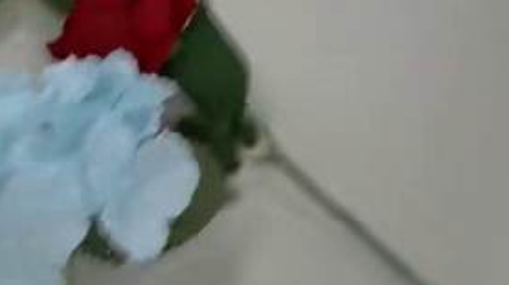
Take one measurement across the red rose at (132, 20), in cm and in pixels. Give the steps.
Actual span ≈ 6.0 cm
Endpoints: (73, 4), (181, 33)
Span in pixels = sqrt((181 - 73)^2 + (33 - 4)^2) = 112 px
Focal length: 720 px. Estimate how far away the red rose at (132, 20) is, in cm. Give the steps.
Distance = focal length * actual span / span in pixels = 720 * 6.0 / 112 = 38.6 cm
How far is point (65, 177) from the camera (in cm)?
28.7
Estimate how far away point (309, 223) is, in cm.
41.5
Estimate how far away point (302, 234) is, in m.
0.411
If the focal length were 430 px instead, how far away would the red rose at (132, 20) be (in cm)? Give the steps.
Distance = focal length * actual span / span in pixels = 430 * 6.0 / 112 = 23.0 cm
